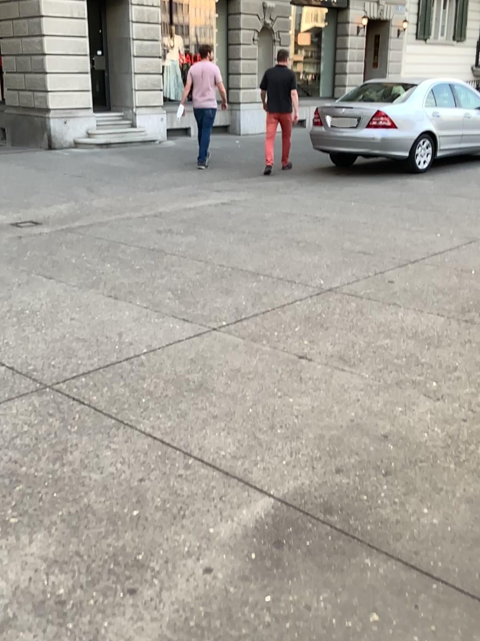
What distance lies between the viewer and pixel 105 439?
9.84 ft

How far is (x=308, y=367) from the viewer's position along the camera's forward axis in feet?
12.3

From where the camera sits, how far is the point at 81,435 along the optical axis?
3028 millimetres

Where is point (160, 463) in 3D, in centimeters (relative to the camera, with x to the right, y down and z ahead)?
(-30, 55, 281)

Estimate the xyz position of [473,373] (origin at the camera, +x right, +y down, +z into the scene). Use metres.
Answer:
(1.16, 0.26, 3.63)

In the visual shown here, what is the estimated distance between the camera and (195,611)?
6.71 feet

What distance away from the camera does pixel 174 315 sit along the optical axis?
454 cm

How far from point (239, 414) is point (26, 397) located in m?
1.00

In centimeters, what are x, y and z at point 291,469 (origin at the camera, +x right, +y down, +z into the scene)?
(19, 56, 277)

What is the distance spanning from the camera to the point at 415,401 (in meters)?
3.33

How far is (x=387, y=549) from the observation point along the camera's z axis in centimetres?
230

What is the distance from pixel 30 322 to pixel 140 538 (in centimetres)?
236

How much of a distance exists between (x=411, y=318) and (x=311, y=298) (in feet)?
2.35

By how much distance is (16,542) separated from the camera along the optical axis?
7.71 feet

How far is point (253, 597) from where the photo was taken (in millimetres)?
2094
